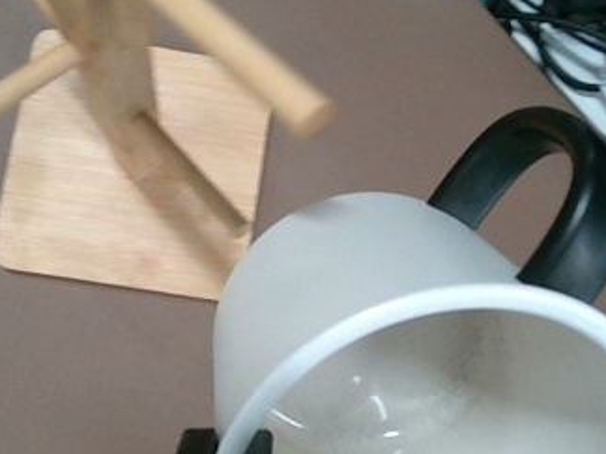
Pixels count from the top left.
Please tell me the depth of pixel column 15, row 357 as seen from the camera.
44.6 centimeters
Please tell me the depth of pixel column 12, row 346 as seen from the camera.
44.7 centimeters
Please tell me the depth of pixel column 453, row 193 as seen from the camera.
20.0 centimeters
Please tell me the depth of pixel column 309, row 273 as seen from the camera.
15.9 centimeters
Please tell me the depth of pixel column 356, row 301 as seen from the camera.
13.7 centimeters
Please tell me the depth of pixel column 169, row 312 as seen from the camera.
46.5 centimeters
